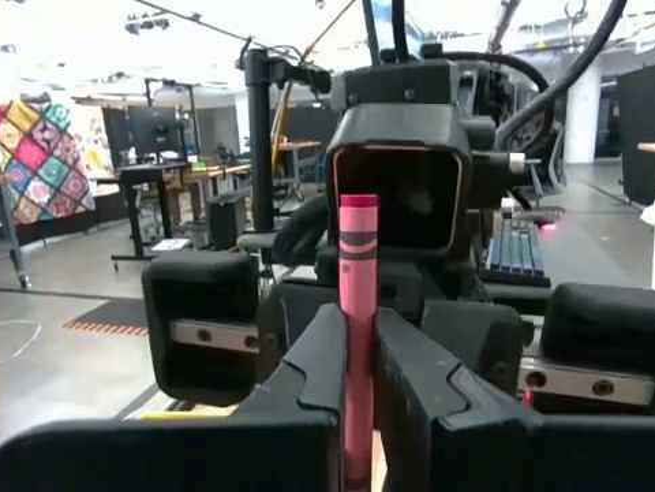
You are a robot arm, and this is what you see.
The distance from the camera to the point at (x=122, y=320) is 118.2 in.
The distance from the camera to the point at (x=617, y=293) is 5.6 in.
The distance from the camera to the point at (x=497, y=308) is 5.3 in.
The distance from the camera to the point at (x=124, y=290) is 139.7 in.
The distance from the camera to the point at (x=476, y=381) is 2.7 in.
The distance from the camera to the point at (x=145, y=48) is 201.7 in.
